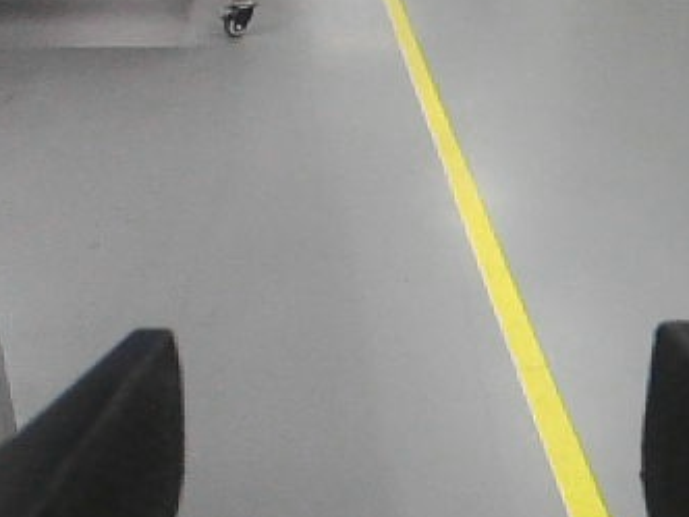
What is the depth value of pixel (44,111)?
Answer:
about 255.5 cm
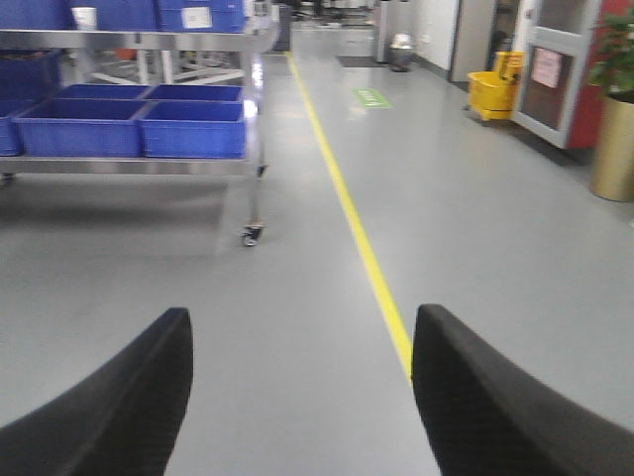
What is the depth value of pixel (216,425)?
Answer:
about 129.9 cm
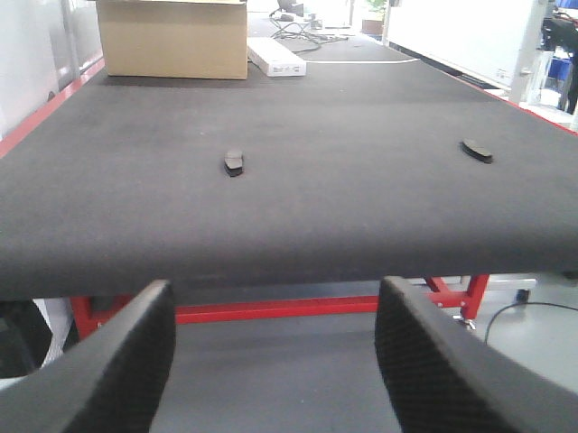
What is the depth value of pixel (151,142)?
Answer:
about 93.7 cm
